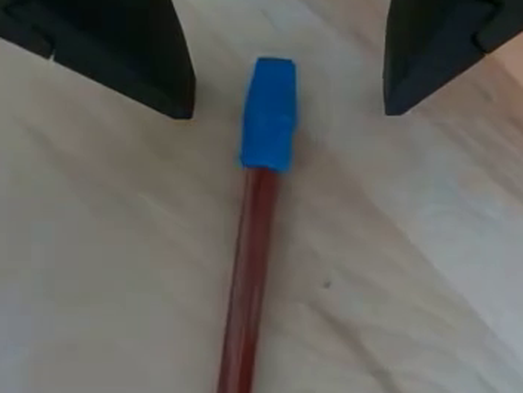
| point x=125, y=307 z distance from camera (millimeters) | 109 |
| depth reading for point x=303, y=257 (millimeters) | 107 |
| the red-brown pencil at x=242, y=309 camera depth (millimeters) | 105 |
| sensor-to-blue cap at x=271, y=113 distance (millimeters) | 109 |
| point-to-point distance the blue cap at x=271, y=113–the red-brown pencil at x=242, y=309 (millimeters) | 43 |
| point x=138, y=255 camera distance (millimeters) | 110 |
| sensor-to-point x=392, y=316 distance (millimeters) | 103 |
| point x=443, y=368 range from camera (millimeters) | 100 |
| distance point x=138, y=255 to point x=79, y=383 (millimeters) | 28 |
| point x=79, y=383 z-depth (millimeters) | 107 |
